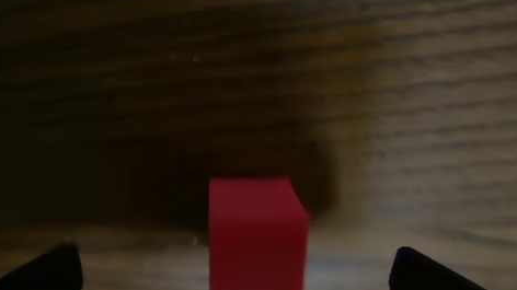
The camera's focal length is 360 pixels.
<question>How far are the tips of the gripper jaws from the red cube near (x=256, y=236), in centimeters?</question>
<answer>Approx. 1.3 centimeters.</answer>
